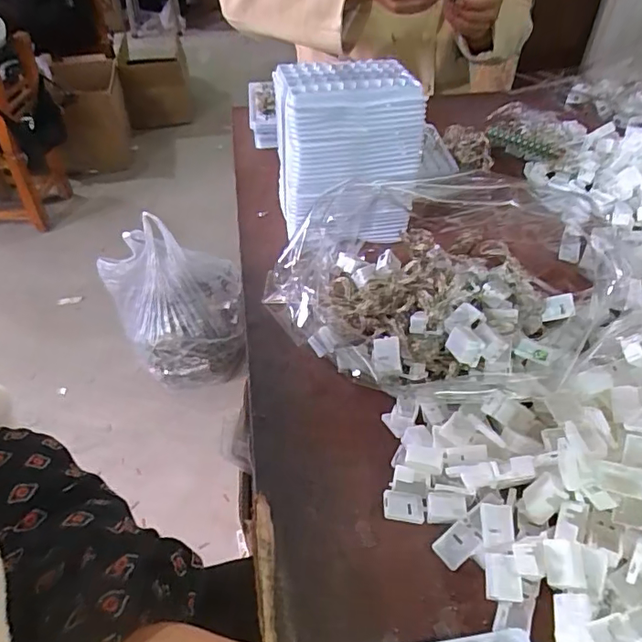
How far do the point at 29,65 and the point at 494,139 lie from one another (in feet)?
5.264

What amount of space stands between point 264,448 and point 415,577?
137 millimetres

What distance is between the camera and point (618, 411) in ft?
1.160

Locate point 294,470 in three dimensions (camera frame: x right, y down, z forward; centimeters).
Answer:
(-2.0, 10.8, 37.6)

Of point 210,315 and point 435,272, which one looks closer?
point 435,272

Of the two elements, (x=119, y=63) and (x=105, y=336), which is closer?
(x=105, y=336)

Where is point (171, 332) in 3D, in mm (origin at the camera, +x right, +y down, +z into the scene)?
(-362, 28, 1261)

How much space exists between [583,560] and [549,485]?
4.4 cm

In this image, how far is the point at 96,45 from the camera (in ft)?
7.193

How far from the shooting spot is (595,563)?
29.8 centimetres

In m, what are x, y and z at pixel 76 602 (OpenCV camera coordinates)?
(-0.103, 0.118, 0.219)

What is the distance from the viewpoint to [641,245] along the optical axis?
54.1cm

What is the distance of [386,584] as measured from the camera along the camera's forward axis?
0.325 metres

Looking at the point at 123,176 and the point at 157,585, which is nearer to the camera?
the point at 157,585

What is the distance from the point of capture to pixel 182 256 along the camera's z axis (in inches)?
50.70

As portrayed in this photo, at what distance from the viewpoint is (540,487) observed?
328 millimetres

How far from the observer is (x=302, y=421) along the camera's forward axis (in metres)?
0.409

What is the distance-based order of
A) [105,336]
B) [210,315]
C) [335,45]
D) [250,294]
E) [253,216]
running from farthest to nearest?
[105,336]
[210,315]
[335,45]
[253,216]
[250,294]

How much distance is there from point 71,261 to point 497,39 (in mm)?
1453

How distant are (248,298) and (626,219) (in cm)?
41.3

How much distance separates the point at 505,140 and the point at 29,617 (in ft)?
2.364

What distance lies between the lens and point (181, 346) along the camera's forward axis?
4.121 ft

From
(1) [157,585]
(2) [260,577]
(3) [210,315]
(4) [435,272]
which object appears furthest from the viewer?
(3) [210,315]
